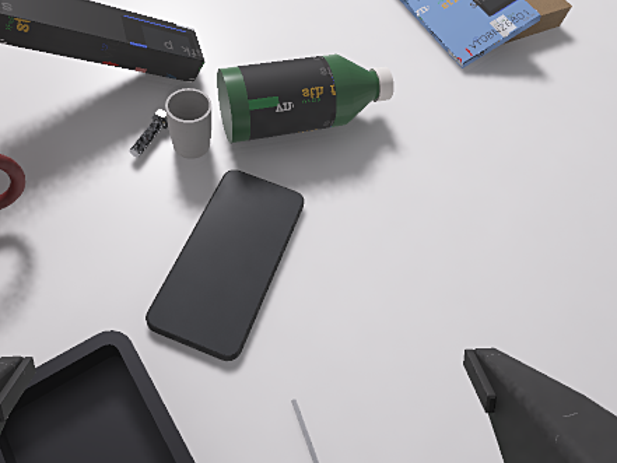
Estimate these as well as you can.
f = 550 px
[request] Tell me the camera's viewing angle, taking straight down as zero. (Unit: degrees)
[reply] Approx. 30 degrees.
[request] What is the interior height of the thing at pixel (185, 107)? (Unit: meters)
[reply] Approx. 0.048 m.
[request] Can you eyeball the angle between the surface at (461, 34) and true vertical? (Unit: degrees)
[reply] Approx. 66 degrees.
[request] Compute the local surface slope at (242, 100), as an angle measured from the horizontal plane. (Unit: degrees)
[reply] Approx. 36 degrees.
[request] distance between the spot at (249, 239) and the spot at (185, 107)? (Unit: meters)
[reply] Approx. 0.127 m.
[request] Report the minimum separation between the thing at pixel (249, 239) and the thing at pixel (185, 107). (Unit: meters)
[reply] Approx. 0.029 m.
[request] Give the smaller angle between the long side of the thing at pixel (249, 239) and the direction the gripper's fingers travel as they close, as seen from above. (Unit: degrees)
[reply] Approx. 69 degrees.
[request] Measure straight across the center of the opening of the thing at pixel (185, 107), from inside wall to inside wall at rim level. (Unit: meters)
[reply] Approx. 0.032 m.
